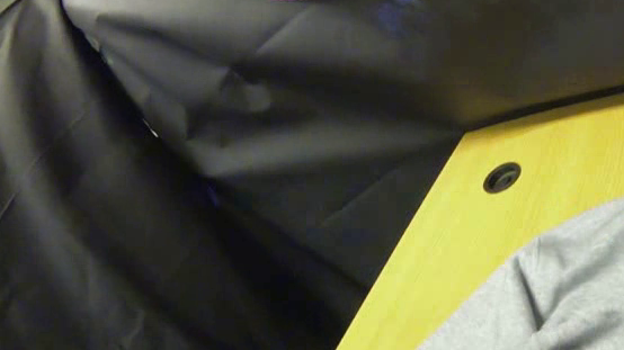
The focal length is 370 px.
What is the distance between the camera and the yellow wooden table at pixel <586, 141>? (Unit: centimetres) 31.2 centimetres
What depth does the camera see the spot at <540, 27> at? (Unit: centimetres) 30.7 centimetres
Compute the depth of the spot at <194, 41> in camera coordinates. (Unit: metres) 0.522 metres
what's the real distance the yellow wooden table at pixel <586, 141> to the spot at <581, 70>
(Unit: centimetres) 9.8 centimetres
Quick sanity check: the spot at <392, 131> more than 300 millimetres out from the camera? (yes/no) yes
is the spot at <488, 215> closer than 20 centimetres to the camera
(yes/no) no
